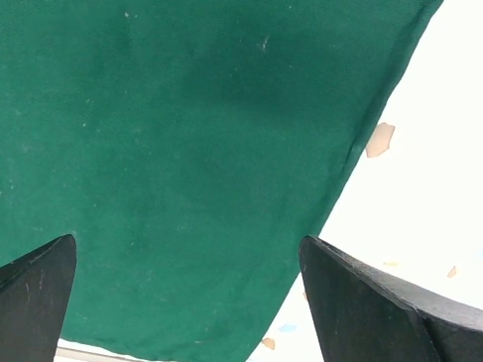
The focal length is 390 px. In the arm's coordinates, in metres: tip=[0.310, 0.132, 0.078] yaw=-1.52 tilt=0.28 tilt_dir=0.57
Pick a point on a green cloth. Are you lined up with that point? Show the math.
Green cloth: pixel (168, 107)
Spot straight below the gripper: (205, 157)
Error right in the picture ≈ -0.019 m
Error up in the picture ≈ 0.027 m
Picture right, in the arm's axes = (cos(yaw), sin(yaw)) = (cos(-1.52), sin(-1.52)) = (0.051, -0.999)
Picture up, in the arm's axes = (-sin(yaw), cos(yaw)) = (0.999, 0.051)
Move = error right * picture right + error up * picture up = -0.019 * (0.051, -0.999) + 0.027 * (0.999, 0.051) = (0.026, 0.020) m
Goal = tip + move = (0.310, 0.132) + (0.026, 0.020) = (0.336, 0.152) m
Length of the move = sqrt(0.026^2 + 0.020^2) = 0.033 m
Lined up (within 0.02 m)? 0.033 >= 0.02, so no
